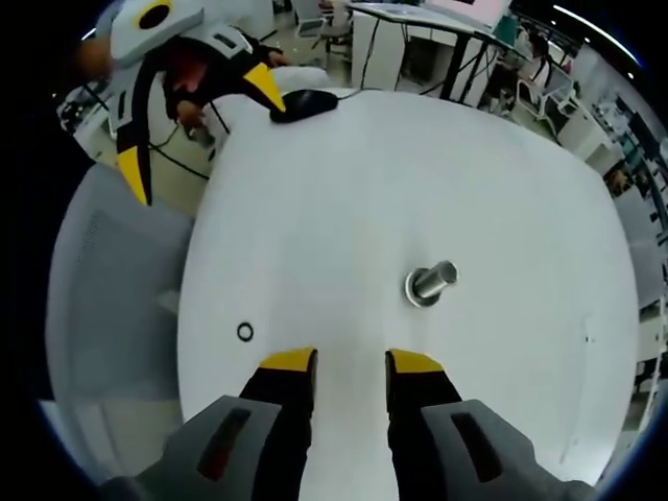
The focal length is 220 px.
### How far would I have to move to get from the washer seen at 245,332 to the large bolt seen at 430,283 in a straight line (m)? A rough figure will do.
0.17 m

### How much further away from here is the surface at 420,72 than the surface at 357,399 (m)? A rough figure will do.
1.31 m

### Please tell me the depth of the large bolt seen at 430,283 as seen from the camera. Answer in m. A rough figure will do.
0.16 m

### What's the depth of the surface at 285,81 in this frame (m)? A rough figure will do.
0.70 m

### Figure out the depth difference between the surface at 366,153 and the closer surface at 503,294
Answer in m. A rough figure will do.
0.06 m

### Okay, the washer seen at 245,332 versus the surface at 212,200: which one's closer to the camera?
the washer seen at 245,332

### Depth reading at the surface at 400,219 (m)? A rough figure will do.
0.23 m

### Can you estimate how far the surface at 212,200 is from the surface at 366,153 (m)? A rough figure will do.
0.20 m

